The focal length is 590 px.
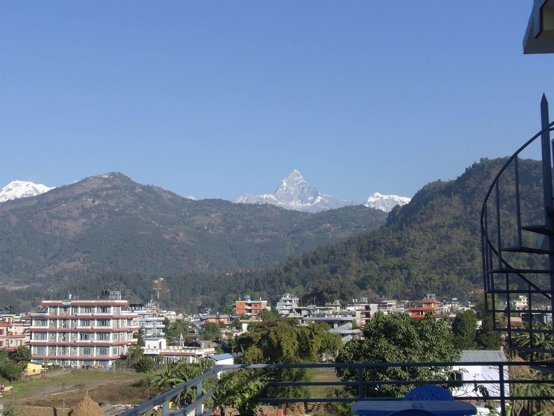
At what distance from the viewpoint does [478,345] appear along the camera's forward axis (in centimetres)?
2930

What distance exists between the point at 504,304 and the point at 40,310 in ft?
141

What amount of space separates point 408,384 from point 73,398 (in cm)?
2335

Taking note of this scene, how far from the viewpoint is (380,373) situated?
9992mm

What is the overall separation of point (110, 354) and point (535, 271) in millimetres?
38137

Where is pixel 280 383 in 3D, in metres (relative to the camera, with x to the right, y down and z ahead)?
(0.02, 1.31, 4.40)

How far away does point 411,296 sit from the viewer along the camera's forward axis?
7969cm

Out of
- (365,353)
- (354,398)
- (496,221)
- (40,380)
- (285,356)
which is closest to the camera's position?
(354,398)

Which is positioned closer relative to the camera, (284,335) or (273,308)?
(284,335)

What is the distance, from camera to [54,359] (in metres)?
39.8

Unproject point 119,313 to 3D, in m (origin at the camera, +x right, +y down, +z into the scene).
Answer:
(-10.88, 7.28, 40.66)

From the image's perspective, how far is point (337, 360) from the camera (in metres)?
14.1

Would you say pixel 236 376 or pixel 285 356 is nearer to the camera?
pixel 236 376

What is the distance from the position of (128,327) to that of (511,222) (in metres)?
37.7

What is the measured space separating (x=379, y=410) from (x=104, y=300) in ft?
133

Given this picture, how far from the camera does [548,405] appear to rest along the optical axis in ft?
20.9

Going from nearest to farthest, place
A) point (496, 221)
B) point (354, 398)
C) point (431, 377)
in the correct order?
point (354, 398)
point (496, 221)
point (431, 377)

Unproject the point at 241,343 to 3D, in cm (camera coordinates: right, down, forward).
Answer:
(-174, 658, 2861)

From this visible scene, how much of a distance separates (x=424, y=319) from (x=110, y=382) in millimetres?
24482

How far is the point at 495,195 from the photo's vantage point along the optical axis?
5492 mm

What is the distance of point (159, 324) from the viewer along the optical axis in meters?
58.7

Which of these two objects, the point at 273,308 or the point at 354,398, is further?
the point at 273,308

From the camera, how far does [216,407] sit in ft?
15.0
